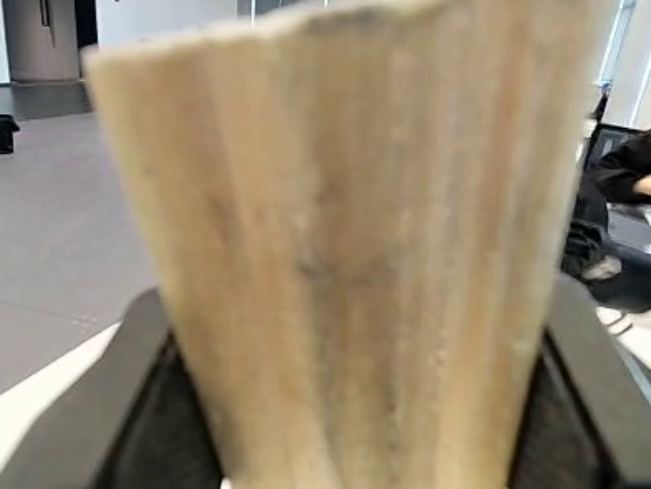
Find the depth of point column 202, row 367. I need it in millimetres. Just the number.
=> 65
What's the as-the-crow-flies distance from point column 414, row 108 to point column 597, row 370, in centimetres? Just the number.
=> 3.8
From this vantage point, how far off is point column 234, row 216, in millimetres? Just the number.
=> 57
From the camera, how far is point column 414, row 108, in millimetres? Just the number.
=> 52
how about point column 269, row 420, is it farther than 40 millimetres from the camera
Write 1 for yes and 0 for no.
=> 1
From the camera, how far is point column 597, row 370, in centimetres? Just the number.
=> 6.0
